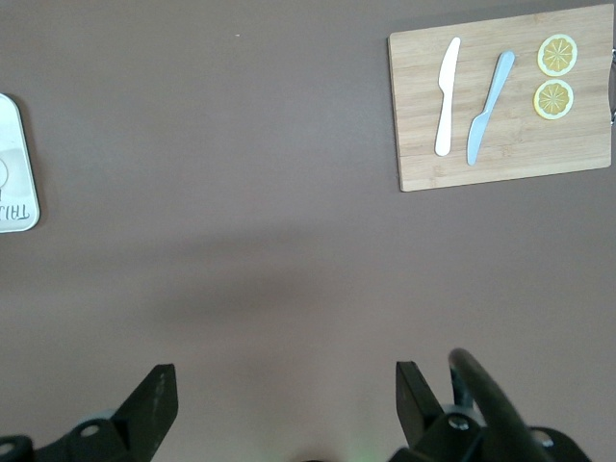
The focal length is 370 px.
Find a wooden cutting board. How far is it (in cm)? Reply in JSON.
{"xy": [525, 144], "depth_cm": 58.4}
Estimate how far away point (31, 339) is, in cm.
65.0
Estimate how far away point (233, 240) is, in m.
0.619
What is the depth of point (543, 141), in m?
0.583
